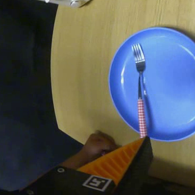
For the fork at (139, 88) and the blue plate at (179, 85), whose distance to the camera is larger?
The fork is the more distant one.

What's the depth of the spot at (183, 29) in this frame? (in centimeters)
Somewhere near 23.2 centimeters.

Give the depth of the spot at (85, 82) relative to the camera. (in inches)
Somewhere near 18.4 inches.

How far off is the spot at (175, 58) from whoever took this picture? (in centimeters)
Roughly 24.7 centimeters.

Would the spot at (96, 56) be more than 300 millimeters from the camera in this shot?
Yep.

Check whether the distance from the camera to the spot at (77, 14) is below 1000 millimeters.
Yep.

